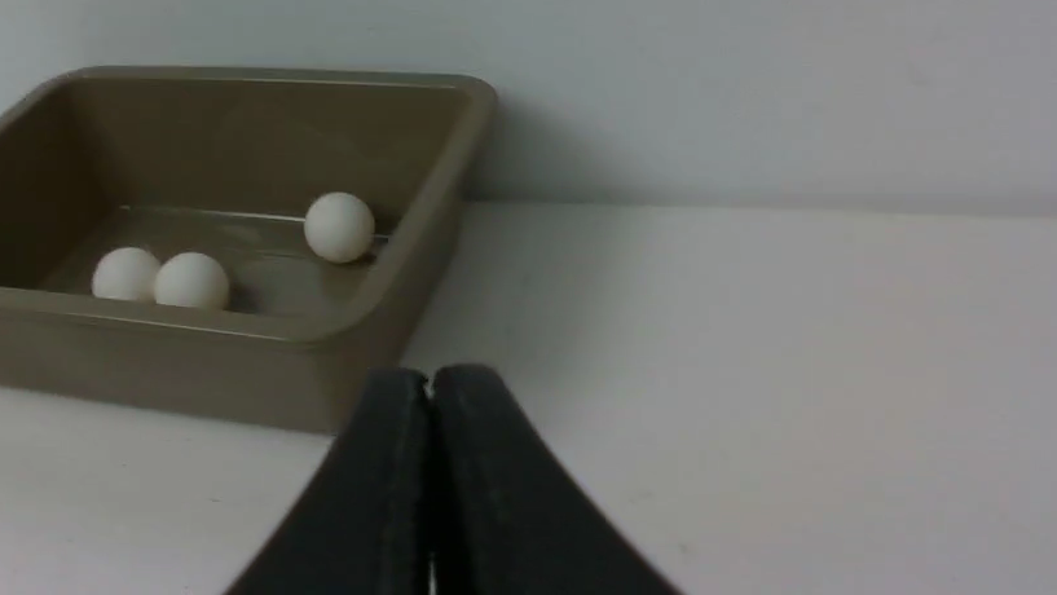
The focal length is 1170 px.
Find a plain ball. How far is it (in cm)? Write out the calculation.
Position in the image: (117, 267)
Opposite edges: (94, 270), (156, 276)
Size in the image = √((156 − 94)² + (276 − 270)²) = 62 px
True size ≈ 3.3 cm
Depth = focal length × true size ÷ size in the image = 1170 × 3.3 ÷ 62 = 62.3 cm
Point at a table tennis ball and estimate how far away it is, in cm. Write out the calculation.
Position in the image: (342, 217)
Opposite edges: (338, 192), (338, 263)
Size in the image = 263 − 192 = 71 px
True size ≈ 4.0 cm
Depth = focal length × true size ÷ size in the image = 1170 × 4.0 ÷ 71 = 65.9 cm
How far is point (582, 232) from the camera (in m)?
0.666
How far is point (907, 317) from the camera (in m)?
0.561
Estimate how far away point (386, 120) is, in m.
0.667
